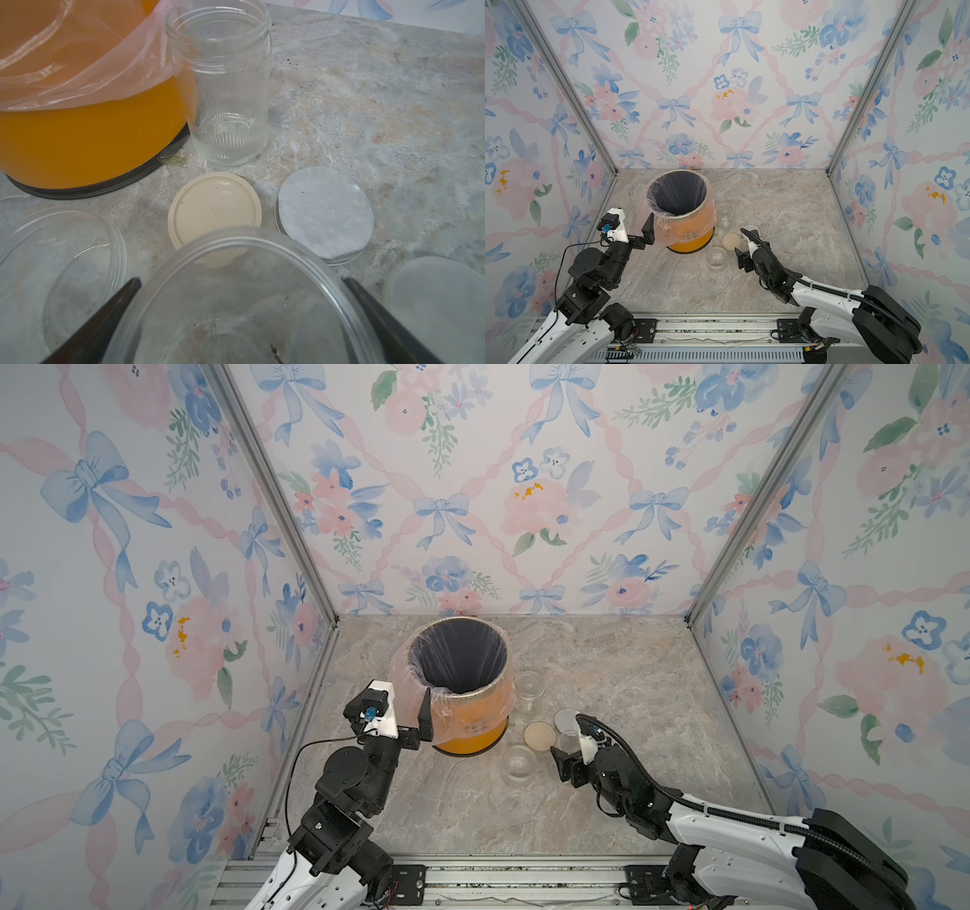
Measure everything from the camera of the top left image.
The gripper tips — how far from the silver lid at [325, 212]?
Approx. 4.8in.
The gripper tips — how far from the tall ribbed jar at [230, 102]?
Approx. 4.8in.
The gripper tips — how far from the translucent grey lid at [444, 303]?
Approx. 6.5in.
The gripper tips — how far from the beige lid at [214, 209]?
Approx. 4.2in.
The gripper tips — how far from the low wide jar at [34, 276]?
Approx. 7.7in.
